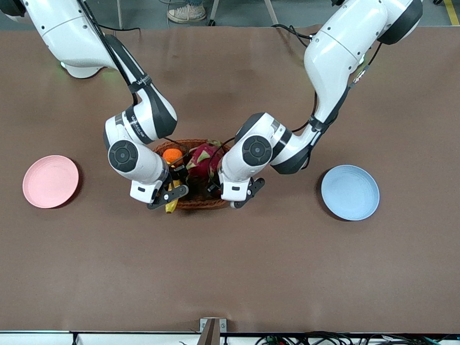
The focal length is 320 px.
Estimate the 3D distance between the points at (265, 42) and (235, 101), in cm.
32.4
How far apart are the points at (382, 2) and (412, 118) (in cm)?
74.9
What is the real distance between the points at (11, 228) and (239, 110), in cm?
91.8
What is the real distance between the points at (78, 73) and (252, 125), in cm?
85.4
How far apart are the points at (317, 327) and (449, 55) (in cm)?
122.0
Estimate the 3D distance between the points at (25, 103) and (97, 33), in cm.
77.6
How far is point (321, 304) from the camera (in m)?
0.979
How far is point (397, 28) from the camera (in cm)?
68.7
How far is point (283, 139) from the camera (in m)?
0.757
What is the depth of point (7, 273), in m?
1.025
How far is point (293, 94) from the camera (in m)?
1.255
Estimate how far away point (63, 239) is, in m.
1.065
